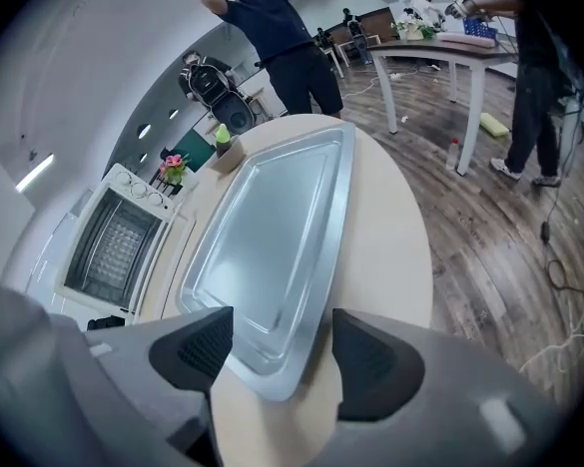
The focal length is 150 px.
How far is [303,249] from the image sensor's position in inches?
5.76

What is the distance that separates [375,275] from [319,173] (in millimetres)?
139

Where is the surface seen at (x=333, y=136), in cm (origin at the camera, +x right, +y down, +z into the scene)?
(6.3, -14.2, 19.8)

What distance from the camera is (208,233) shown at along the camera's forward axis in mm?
234

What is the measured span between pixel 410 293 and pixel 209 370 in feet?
0.440

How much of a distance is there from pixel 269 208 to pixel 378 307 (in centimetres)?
16.6

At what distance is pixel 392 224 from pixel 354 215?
0.035m

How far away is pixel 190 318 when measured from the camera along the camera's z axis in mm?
58

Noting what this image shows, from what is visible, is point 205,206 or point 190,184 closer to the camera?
point 205,206

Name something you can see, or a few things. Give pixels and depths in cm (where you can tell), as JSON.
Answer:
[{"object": "wire rack", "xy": [99, 230]}, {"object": "tray", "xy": [264, 242], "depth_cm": 17.4}]

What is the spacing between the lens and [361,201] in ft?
0.452

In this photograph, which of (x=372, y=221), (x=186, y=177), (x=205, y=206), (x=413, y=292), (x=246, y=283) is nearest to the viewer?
(x=413, y=292)

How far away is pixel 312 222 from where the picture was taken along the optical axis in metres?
0.158

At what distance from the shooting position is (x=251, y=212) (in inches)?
8.46

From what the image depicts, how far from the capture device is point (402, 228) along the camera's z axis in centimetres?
10.9

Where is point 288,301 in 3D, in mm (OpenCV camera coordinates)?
(-3, 62, 129)

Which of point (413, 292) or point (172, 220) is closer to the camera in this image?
point (413, 292)

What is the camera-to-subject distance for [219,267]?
0.195 metres
